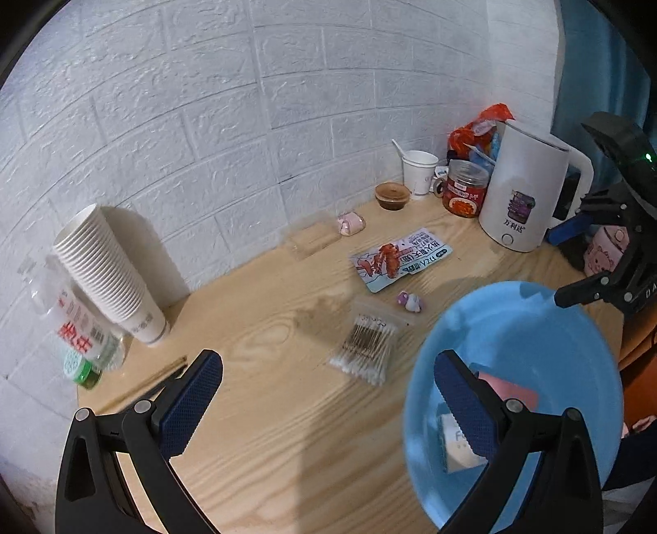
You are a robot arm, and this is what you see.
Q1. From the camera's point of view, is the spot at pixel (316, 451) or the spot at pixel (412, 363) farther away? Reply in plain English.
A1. The spot at pixel (412, 363) lies farther out.

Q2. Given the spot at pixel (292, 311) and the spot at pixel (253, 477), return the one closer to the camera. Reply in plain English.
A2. The spot at pixel (253, 477) is closer to the camera.

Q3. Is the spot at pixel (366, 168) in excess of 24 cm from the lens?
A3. yep

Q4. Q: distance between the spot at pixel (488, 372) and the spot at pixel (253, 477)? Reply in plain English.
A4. Approximately 25 cm.

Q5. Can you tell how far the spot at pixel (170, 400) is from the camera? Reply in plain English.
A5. The camera is 6 cm from the spot at pixel (170, 400).

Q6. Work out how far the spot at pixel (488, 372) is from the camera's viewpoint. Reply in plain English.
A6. That's 21 cm.

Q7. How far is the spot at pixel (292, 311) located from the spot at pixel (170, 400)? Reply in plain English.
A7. It comes to 24 cm.

